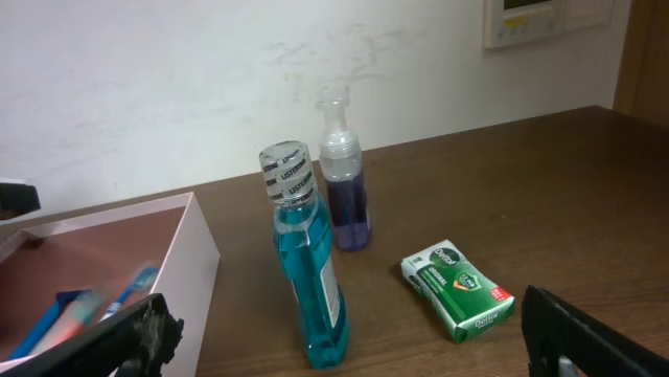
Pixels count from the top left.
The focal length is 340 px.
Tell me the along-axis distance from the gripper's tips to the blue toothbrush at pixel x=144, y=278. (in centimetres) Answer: about 24 cm
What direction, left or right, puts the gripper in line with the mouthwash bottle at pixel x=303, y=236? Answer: left
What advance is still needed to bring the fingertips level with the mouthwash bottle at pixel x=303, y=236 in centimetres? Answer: about 11 cm
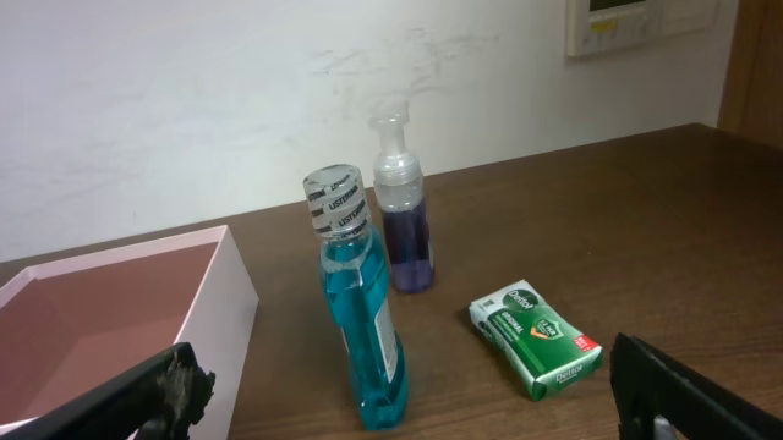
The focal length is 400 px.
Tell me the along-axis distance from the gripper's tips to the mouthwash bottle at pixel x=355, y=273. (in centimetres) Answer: about 11 cm
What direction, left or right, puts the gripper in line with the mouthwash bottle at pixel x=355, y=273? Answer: left
